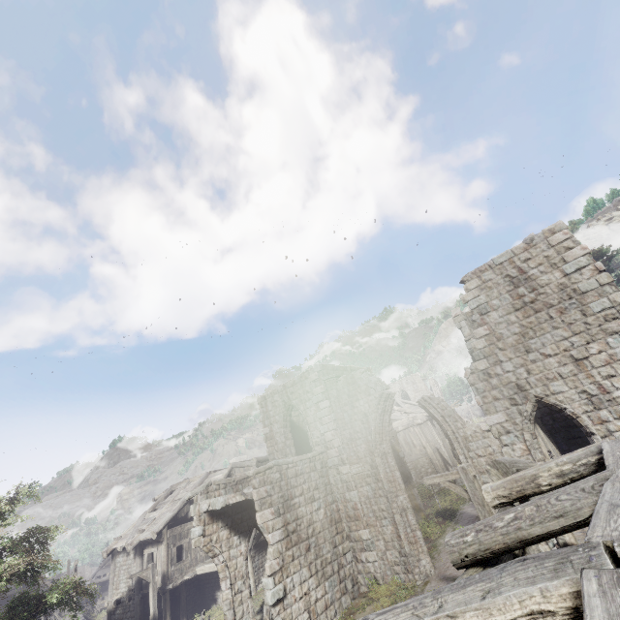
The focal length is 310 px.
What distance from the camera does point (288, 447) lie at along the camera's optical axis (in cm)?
1877

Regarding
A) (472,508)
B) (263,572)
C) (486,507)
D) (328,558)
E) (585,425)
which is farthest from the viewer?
(263,572)

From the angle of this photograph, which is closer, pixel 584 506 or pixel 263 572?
pixel 584 506

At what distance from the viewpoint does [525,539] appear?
3988mm

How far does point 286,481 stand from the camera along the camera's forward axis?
1438 centimetres

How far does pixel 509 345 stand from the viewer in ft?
41.3

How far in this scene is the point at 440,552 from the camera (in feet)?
48.6

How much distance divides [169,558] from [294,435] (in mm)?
11085

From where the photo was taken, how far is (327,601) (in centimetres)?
1292

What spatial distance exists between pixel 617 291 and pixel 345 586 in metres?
16.2

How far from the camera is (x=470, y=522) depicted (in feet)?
53.7

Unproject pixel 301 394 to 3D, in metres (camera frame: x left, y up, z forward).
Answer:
(0.50, -5.14, 18.80)

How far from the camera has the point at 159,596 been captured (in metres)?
20.8

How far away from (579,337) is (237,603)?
17.5 meters

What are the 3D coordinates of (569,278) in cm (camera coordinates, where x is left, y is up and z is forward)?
(-978, 119, 1170)

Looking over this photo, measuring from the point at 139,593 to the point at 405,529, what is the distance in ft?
59.8

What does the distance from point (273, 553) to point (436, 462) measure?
17.1 metres

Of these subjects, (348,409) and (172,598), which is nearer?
(348,409)

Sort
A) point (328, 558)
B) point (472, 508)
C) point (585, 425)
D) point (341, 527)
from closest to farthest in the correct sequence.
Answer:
point (585, 425) < point (328, 558) < point (341, 527) < point (472, 508)

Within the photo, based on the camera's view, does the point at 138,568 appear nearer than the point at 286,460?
No

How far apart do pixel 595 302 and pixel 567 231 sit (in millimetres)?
2955

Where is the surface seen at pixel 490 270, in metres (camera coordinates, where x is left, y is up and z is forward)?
(-7.88, 1.71, 13.52)

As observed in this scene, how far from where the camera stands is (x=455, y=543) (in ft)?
14.8
